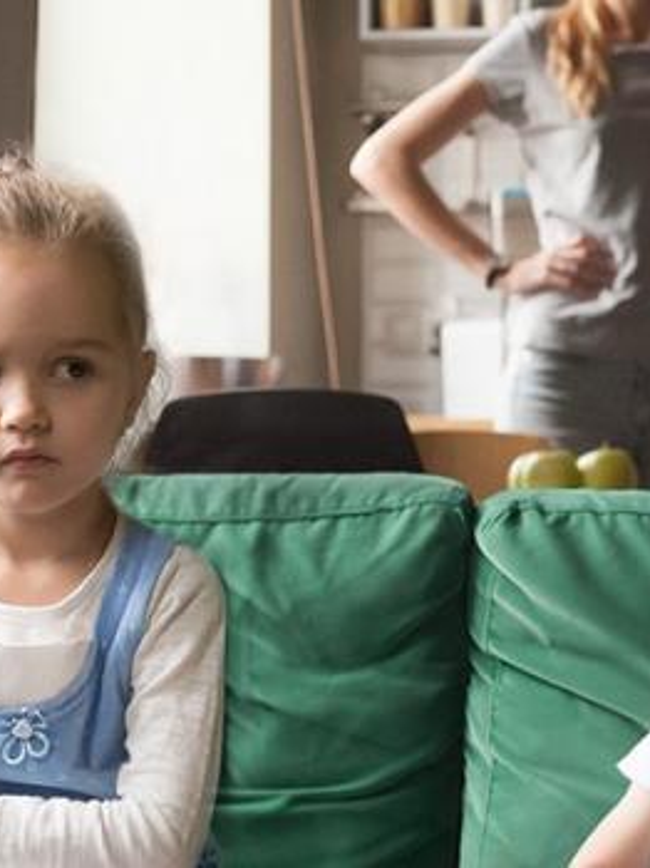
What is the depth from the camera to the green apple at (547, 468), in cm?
235.2
